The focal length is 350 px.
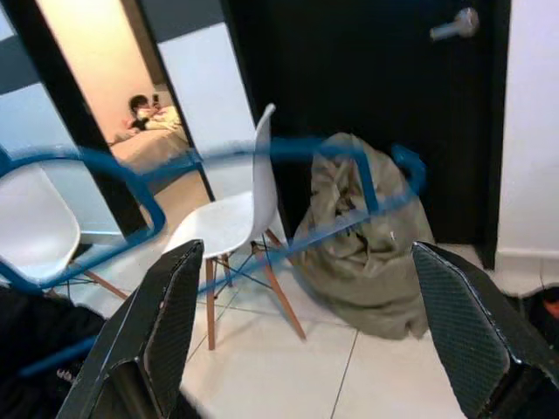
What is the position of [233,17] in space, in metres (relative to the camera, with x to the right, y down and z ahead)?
(-0.146, -0.606, 1.157)

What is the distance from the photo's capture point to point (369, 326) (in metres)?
1.05

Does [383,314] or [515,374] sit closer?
[515,374]

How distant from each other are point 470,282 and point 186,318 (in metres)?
0.07

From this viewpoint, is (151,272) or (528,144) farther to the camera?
(528,144)

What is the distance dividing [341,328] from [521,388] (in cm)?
112.5

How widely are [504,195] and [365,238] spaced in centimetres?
44.1

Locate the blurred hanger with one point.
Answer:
(105, 161)

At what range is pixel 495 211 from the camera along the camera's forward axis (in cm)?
109.4

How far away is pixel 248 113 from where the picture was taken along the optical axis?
1313 millimetres

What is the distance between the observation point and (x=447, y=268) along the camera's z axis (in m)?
0.09

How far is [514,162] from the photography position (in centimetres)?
99.9

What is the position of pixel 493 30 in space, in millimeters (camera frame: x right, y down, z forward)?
(561, -451, 925)

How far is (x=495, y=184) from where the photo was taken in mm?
1057

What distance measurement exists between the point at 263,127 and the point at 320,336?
665 mm

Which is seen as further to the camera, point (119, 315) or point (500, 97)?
point (500, 97)

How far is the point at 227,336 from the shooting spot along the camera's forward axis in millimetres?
1220

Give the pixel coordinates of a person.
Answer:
(143, 113)

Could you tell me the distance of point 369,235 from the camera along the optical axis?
0.97 meters
